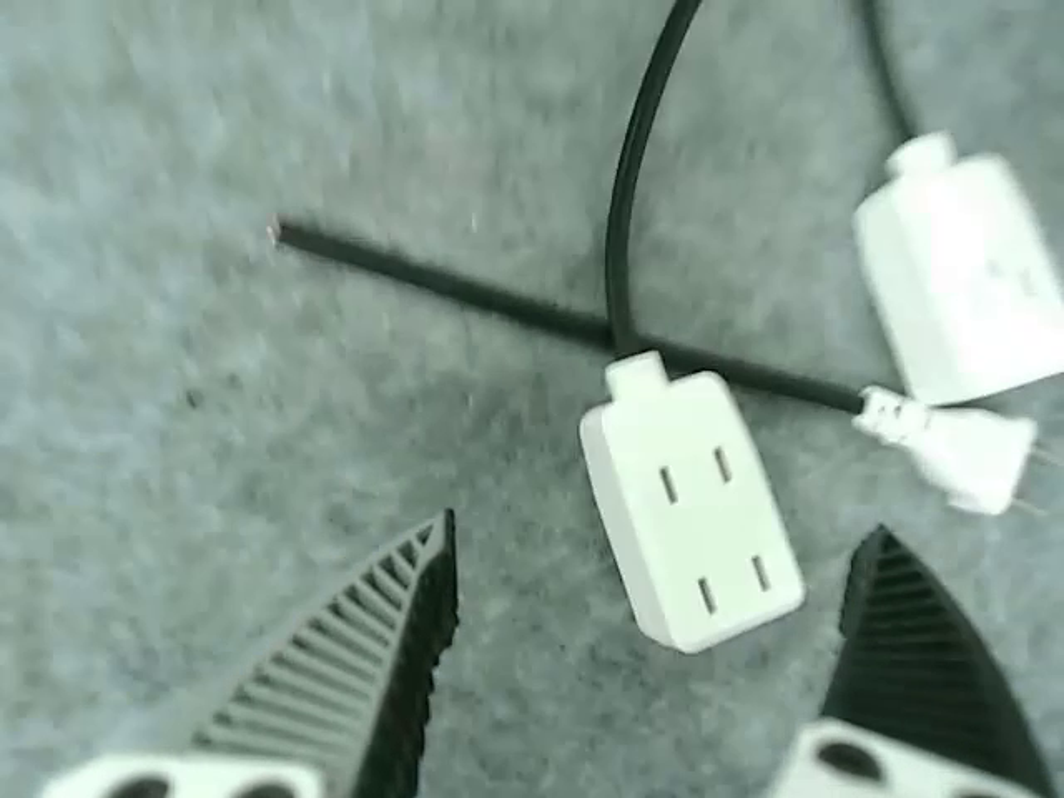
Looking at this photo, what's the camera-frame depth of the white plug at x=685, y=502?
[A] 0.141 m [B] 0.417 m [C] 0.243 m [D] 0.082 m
A
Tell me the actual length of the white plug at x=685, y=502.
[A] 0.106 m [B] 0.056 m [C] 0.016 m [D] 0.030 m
B
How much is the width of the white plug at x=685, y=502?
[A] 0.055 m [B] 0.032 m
B
